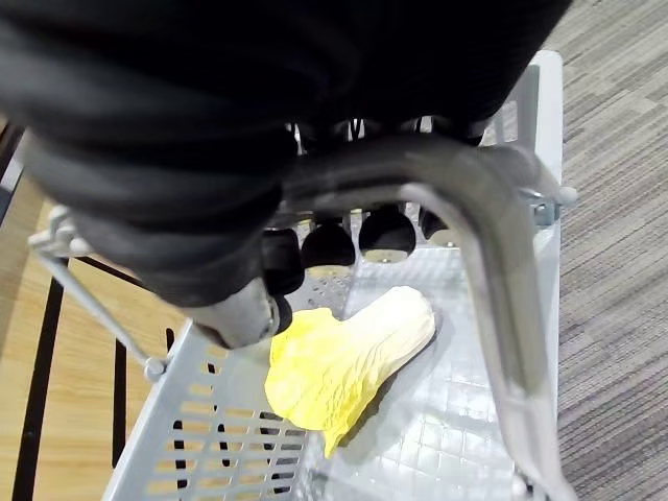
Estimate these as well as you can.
**Question:** From where the camera is, is the handle at pixel x=491, y=273 the more distant one compared to the basket at pixel x=208, y=445?
**Answer:** no

**Question:** The point at x=409, y=361 is it farther from camera than the point at x=201, y=476?
**Answer:** yes

**Question:** The point at x=76, y=50 and the point at x=208, y=471: which one is nearer to the camera?
**Answer:** the point at x=76, y=50

